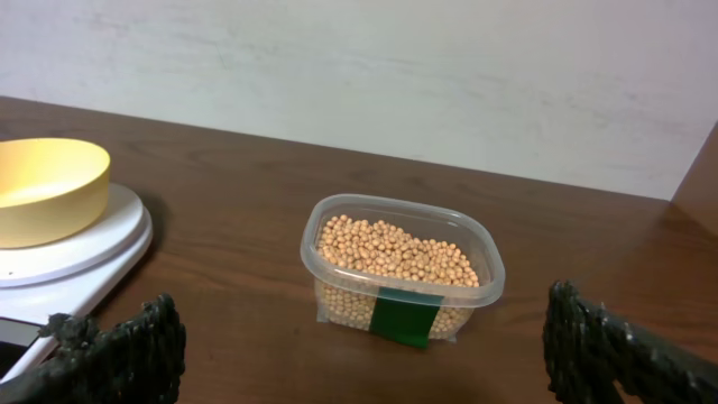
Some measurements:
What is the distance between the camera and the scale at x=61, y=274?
Roughly 26.8 cm
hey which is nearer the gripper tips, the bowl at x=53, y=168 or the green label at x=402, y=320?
The green label
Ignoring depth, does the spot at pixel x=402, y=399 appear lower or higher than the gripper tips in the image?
Lower
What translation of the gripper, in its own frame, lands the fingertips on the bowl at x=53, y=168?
Left by 27.8 cm / down by 4.0 cm / forward by 23.8 cm
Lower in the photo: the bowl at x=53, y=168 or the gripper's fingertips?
The gripper's fingertips
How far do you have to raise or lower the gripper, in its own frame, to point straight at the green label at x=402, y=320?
Down by 12.7 cm
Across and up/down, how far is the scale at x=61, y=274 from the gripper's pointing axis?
Left by 22.0 cm / down by 9.0 cm
